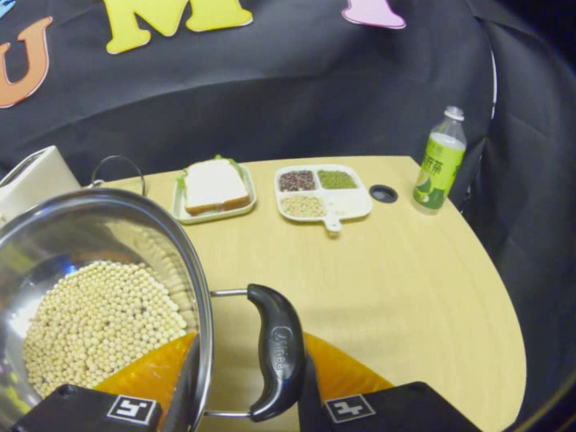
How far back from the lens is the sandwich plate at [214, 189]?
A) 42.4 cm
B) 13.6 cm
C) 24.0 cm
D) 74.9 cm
A
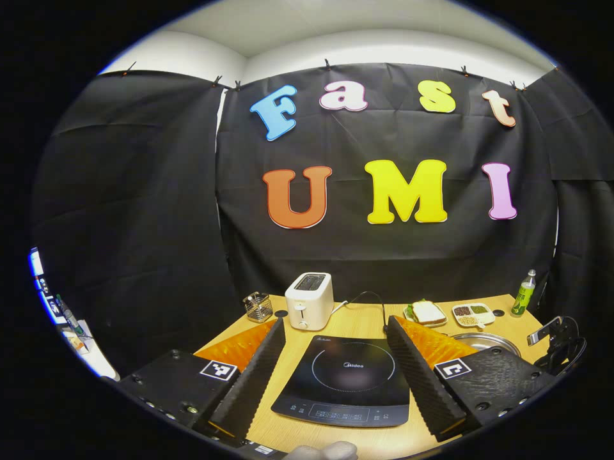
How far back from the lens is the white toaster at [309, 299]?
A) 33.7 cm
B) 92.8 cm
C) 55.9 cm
C
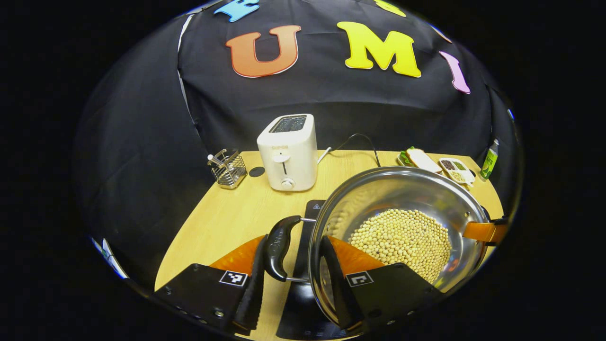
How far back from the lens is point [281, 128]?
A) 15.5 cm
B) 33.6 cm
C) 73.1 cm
B
